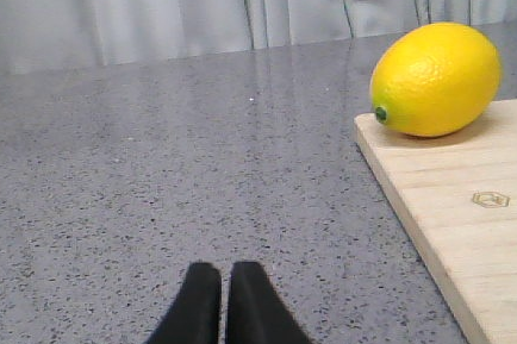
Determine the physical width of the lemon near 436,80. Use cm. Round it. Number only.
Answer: 8
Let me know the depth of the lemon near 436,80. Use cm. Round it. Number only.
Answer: 34
